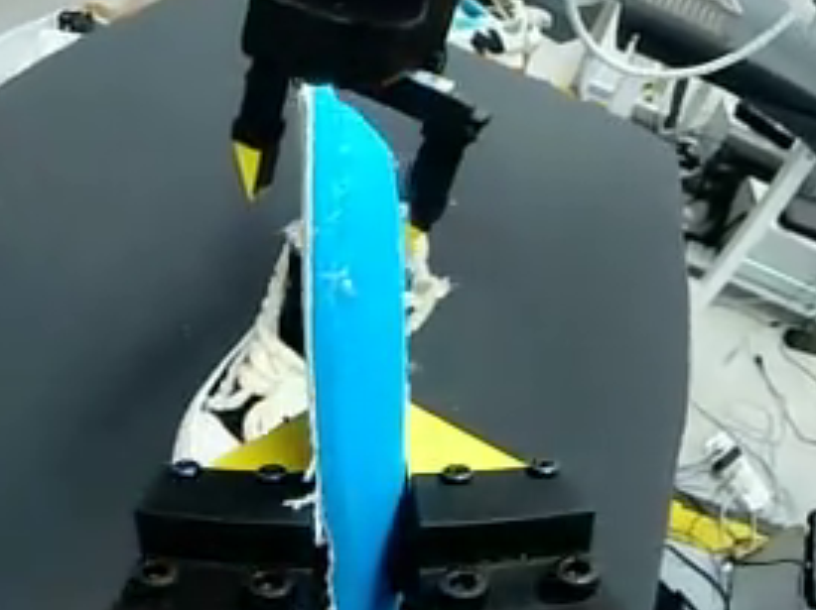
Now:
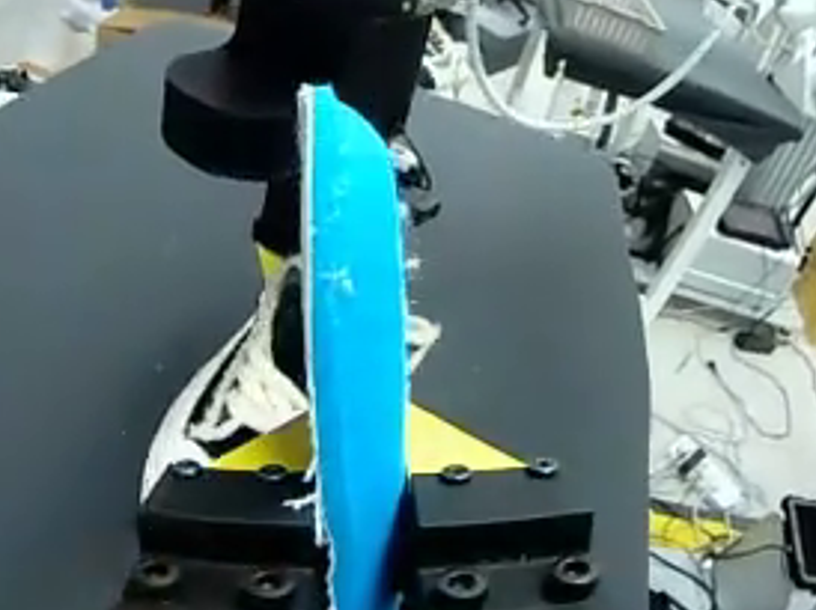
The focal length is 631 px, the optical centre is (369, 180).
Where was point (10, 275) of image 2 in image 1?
[42, 228]
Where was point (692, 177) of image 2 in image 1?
[759, 164]
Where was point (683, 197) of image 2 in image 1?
[748, 184]
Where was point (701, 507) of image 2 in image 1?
[730, 507]
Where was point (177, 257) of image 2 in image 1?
[212, 218]
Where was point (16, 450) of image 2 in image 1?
[29, 406]
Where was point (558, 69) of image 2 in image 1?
[630, 43]
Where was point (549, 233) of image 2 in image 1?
[600, 218]
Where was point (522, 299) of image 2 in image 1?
[563, 286]
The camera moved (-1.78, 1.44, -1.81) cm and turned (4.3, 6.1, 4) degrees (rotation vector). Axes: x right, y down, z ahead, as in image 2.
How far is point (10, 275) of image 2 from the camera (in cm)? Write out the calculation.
Match in image 1: (42, 228)
Lens distortion: too large to triangulate
Depth by eye ≈ 42.3 cm
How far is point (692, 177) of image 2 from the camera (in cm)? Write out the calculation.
Match in image 1: (759, 164)
Lens distortion: too large to triangulate
Depth by eye ≈ 208.3 cm
